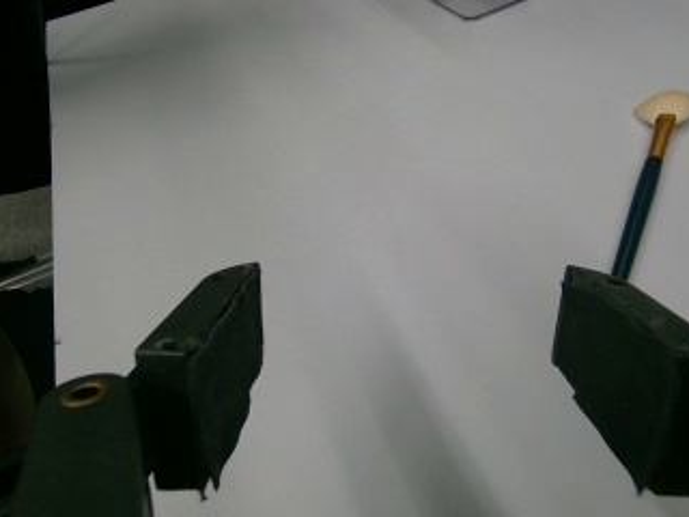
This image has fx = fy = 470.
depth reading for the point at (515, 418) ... 6.0 in
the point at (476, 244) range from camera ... 7.9 in
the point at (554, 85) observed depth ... 10.4 in
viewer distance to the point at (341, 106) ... 11.4 in
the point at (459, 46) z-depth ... 12.2 in
